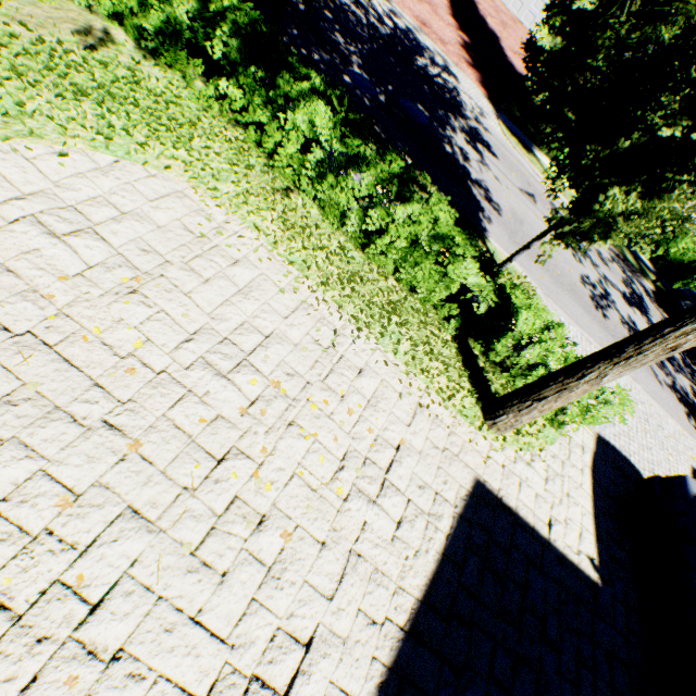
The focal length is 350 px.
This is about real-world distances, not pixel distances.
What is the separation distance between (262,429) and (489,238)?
864cm

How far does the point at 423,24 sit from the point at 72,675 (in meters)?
25.3

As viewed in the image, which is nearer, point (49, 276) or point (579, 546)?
point (49, 276)

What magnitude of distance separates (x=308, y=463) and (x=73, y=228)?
4073 mm

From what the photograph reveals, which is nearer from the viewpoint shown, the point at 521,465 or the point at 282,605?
the point at 282,605

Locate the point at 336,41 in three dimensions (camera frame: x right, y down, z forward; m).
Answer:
(-0.37, -9.88, 11.23)

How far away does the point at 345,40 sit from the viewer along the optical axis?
38.2ft

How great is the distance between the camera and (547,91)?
16.2 meters

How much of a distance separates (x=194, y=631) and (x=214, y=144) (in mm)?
6956

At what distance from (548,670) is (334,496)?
12.6 ft

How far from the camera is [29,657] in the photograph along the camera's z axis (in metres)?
2.62

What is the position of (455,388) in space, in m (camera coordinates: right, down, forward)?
(1.95, 0.74, 6.34)

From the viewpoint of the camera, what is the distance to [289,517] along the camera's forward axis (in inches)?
156

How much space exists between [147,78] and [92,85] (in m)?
1.02

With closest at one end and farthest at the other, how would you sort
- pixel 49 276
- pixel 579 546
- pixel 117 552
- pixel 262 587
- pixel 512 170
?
pixel 117 552 → pixel 262 587 → pixel 49 276 → pixel 579 546 → pixel 512 170

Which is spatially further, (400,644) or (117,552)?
(400,644)

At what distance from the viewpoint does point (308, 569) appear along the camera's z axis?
3822 millimetres

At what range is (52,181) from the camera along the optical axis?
439cm

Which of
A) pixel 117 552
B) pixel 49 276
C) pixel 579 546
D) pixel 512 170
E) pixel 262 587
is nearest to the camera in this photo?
pixel 117 552

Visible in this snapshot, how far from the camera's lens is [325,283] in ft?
19.4

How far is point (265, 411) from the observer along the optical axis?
4.39m

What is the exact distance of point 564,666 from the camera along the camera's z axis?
4.88 meters

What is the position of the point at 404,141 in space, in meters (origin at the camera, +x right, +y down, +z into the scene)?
(1.66, -6.10, 10.30)
